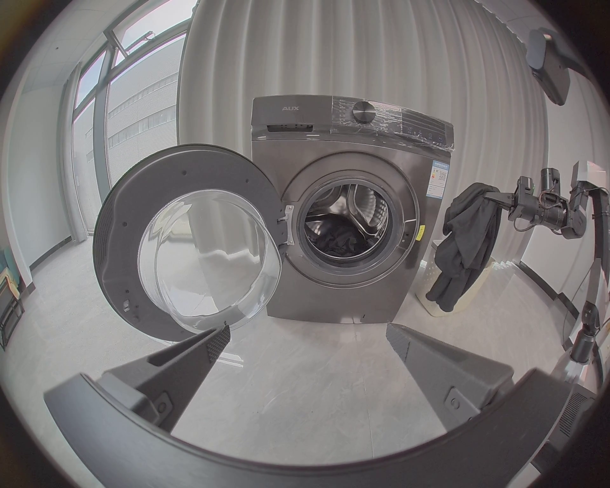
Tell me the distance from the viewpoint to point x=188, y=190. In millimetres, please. 244 mm
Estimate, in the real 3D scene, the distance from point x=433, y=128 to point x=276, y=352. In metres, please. 0.925 m
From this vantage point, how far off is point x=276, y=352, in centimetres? 57.8 cm
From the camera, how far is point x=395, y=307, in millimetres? 635 mm
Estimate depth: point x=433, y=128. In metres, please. 0.325 m
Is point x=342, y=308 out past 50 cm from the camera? yes
